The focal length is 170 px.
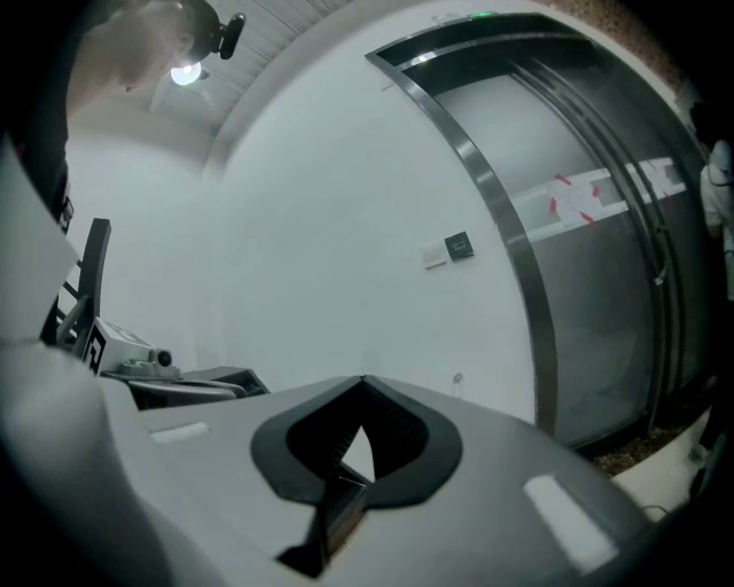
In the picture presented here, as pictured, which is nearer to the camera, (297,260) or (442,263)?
(442,263)

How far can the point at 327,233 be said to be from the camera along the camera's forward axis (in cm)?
84.1

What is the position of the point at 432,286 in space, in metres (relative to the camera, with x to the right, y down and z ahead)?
(0.238, -0.020, 0.615)

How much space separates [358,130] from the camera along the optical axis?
29.30 inches

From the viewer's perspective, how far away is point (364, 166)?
733 millimetres

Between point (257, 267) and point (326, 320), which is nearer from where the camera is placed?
point (326, 320)

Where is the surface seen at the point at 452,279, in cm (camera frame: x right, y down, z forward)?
(29.9, -4.4, 58.0)

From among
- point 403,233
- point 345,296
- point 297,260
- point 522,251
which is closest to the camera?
point 522,251

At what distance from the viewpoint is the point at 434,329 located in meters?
0.613

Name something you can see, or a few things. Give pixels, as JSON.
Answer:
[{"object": "steel lift door", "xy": [596, 263]}]

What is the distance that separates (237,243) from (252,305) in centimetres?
64.3

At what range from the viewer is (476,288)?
1.774ft

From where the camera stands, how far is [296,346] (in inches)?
38.84

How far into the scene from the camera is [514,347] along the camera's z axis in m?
0.473

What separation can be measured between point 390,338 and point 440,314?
0.227 metres

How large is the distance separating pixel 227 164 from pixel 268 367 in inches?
103.77

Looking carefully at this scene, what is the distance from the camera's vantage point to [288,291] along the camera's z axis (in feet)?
3.279

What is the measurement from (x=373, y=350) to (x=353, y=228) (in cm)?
55.6
